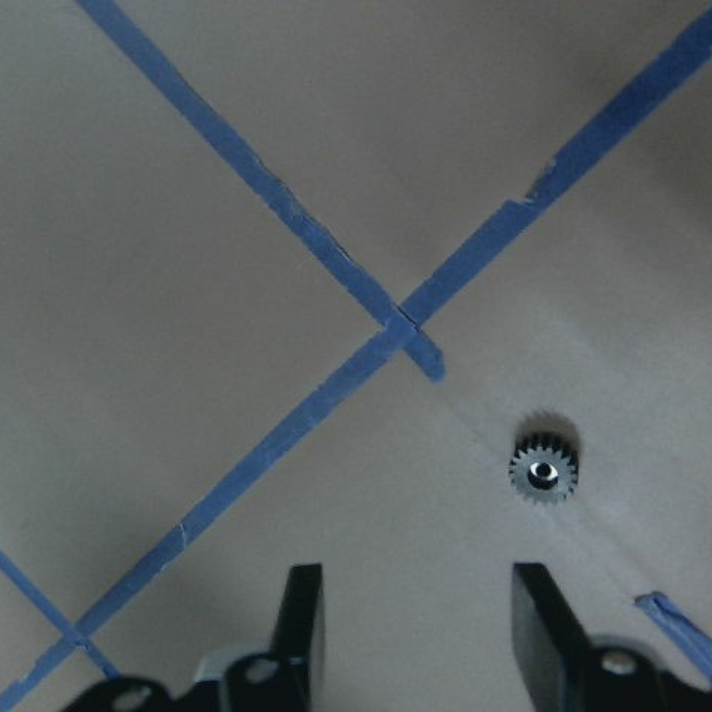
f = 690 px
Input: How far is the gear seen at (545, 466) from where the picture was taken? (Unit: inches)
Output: 9.0 in
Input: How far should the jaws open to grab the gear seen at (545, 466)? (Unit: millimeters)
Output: 22 mm
